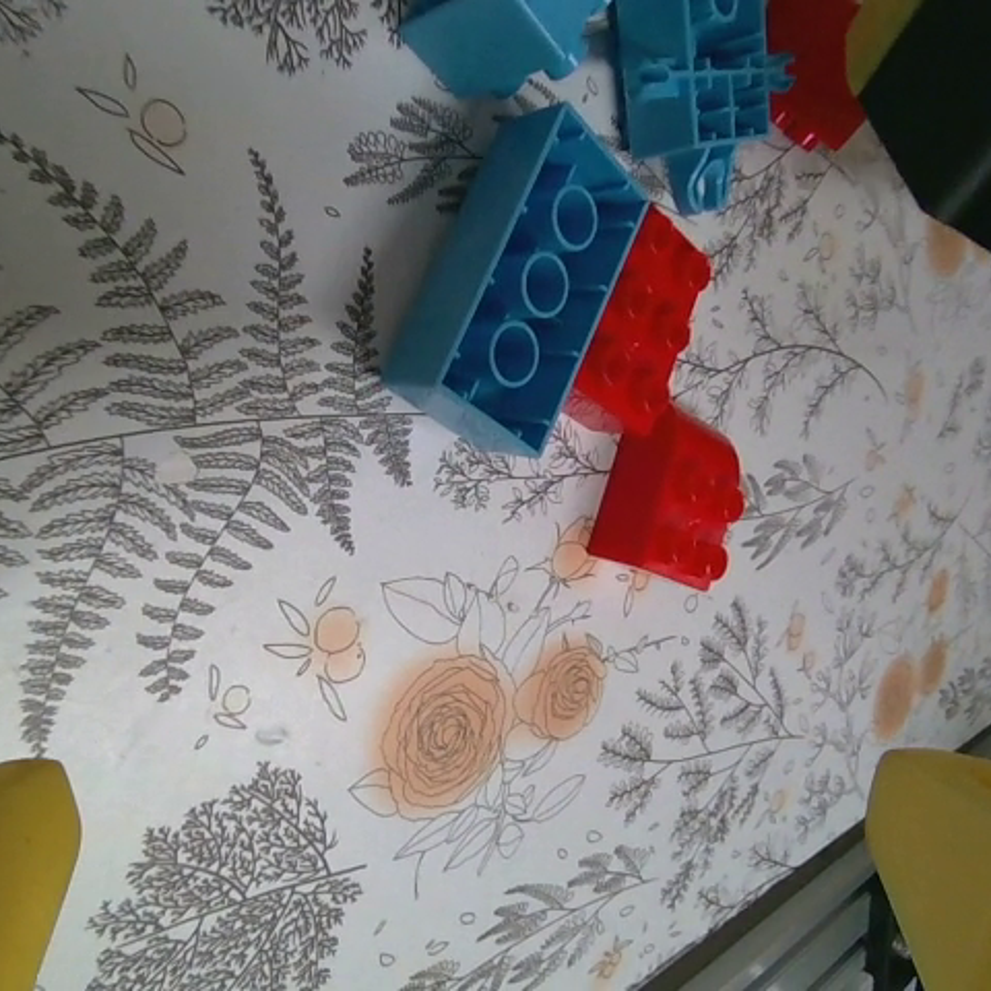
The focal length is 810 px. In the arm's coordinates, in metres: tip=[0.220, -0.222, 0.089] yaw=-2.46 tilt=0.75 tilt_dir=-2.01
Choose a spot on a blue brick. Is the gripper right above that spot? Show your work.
Blue brick: at (513, 279)
Spot straight below the gripper: (211, 636)
Error right in the picture ≈ 0.056 m
Error up in the picture ≈ 0.066 m
Picture right, in the arm's axes = (cos(yaw), sin(yaw)) = (cos(-2.46), sin(-2.46)) = (-0.777, -0.630)
Picture up, in the arm's axes = (-sin(yaw), cos(yaw)) = (0.630, -0.777)
Move = error right · picture right + error up · picture up = 0.056 · (-0.777, -0.630) + 0.066 · (0.630, -0.777) = (-0.002, -0.087) m
New position = tip + move = (0.220, -0.222) + (-0.002, -0.087) = (0.218, -0.309) m
Length of the move = √((-0.002)² + (-0.087)²) = 0.087 m
Lined up (within 0.02 m)? 0.087 ≥ 0.02, so no
